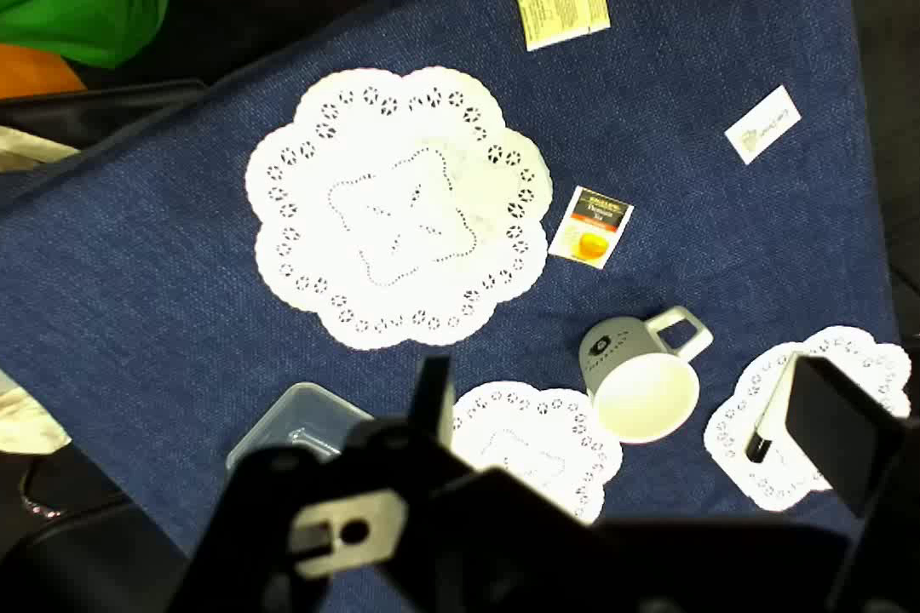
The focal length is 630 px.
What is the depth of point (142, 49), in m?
1.108
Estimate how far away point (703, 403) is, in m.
0.670
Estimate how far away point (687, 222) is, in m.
0.565
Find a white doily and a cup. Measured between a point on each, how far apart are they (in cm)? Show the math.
White doily: at (399, 188), depth ≈ 51.3 cm
Cup: at (642, 381), depth ≈ 54.9 cm
Offset across the image ≈ 26.4 cm
Depth offset = 54.9 - 51.3 = 3.6 cm
Straight-line distance = √(offset across the image² + depth offset²) = √(26.4² + 3.6²) = 26.6 cm
